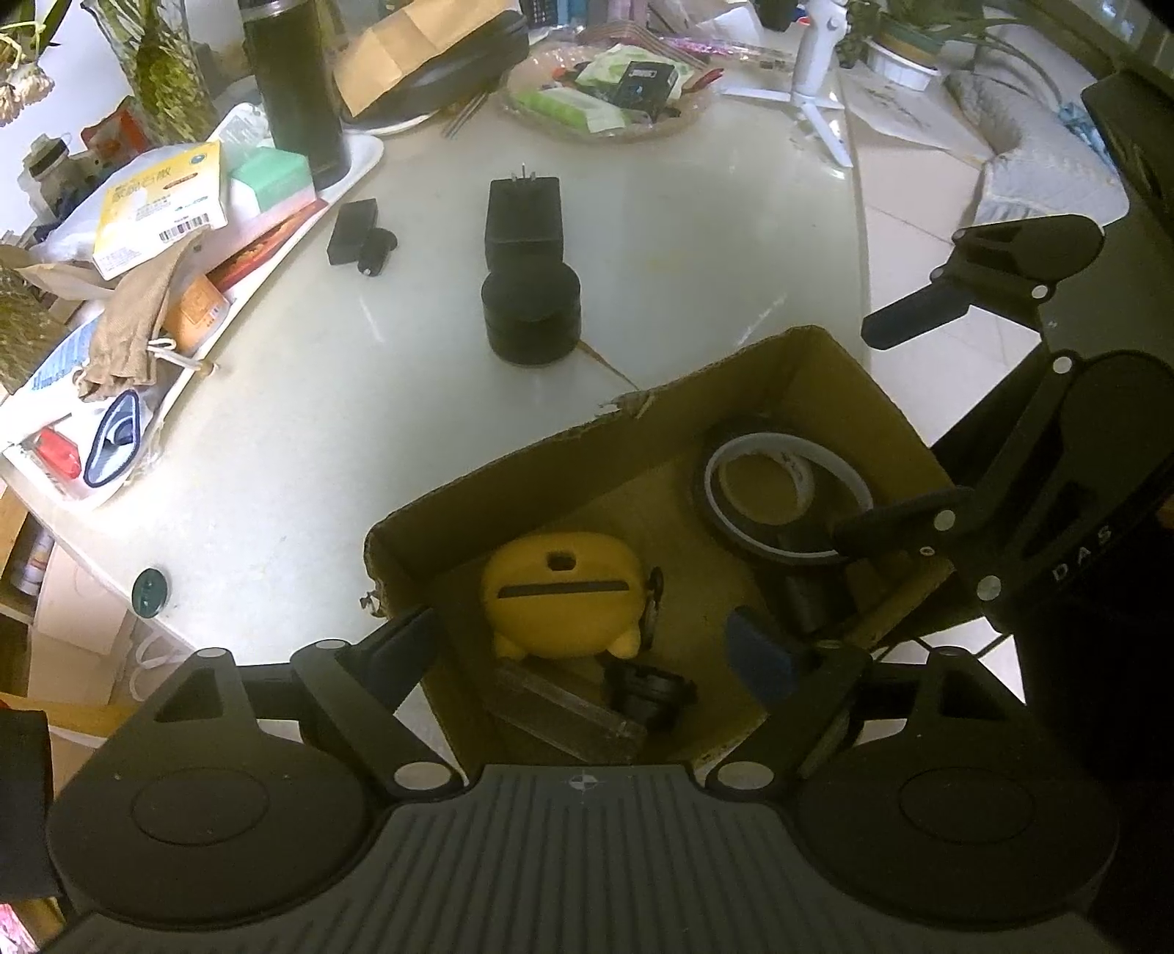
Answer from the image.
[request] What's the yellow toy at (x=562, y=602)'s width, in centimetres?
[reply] about 7.2 centimetres
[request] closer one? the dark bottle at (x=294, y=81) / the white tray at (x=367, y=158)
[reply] the dark bottle
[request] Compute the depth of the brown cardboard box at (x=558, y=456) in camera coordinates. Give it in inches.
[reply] about 8.8 inches
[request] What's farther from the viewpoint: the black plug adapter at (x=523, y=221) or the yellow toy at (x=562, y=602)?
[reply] the black plug adapter
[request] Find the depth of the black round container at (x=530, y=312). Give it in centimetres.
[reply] about 28.9 centimetres
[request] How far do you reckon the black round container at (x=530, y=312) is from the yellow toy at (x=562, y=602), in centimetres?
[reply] about 16.1 centimetres
